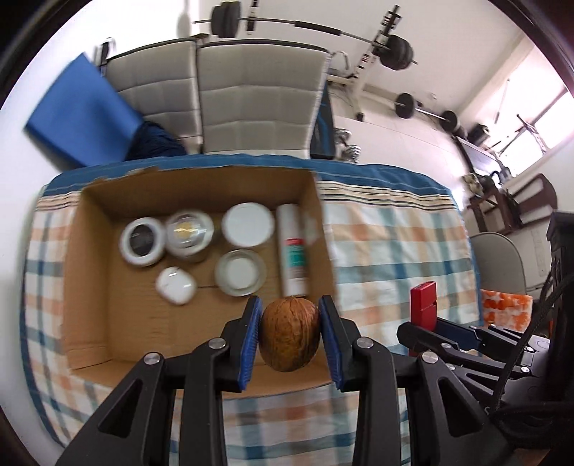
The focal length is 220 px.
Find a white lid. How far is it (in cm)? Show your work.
Position in the image: (247, 225)
Edges: (222, 232), (273, 217)
Size in pixels = sqrt((273 - 222)^2 + (232 - 217)^2) = 53 px
Real size ≈ 7.9 cm
Depth = focal length * real size / size in pixels = 220 * 7.9 / 53 = 32.8 cm
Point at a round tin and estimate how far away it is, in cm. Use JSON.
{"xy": [239, 272], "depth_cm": 30.7}
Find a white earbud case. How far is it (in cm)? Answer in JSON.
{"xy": [175, 286], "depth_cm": 28.8}
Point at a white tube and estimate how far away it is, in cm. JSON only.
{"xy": [293, 258], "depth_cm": 32.3}
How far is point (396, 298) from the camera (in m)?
0.37
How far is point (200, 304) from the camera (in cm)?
30.4
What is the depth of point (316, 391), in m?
0.29
